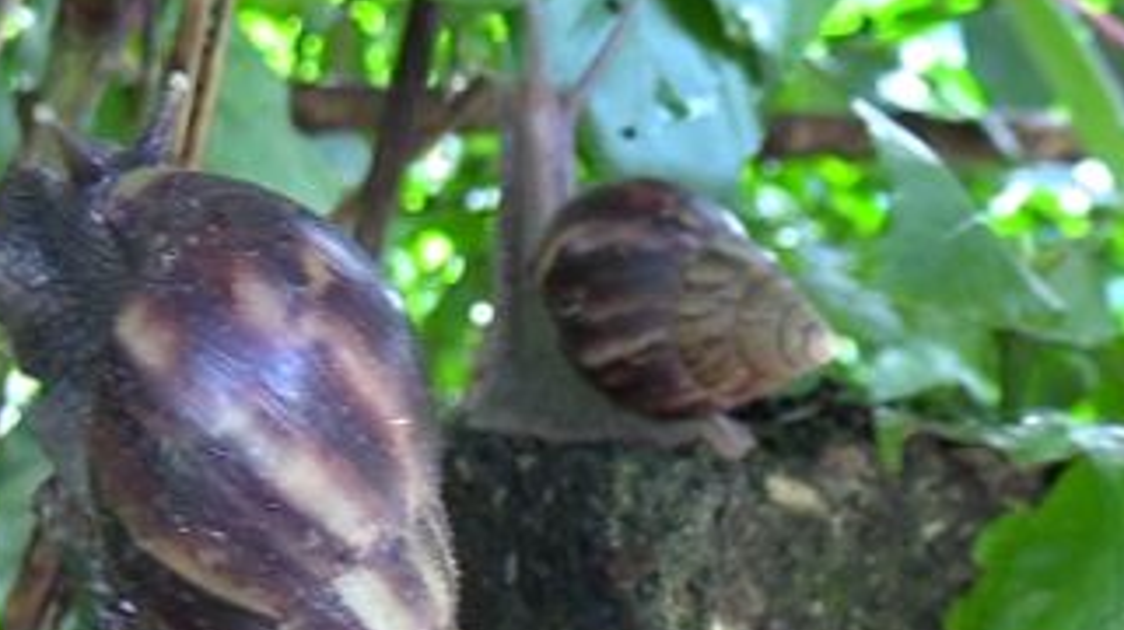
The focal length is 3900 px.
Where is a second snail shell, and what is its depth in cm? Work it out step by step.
Pixel: (674, 302)
Edge pixels: (547, 236), (807, 372)
Span in pixels = √((807 - 547)² + (372 - 236)²) = 293 px
True span ≈ 5.0 cm
Depth = focal length · true span / span in pixels = 3900 · 5.0 / 293 = 66.6 cm
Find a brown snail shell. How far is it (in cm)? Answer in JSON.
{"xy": [246, 449], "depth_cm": 50.6}
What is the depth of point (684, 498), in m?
0.658
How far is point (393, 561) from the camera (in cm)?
52.2
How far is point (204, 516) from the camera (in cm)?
50.8
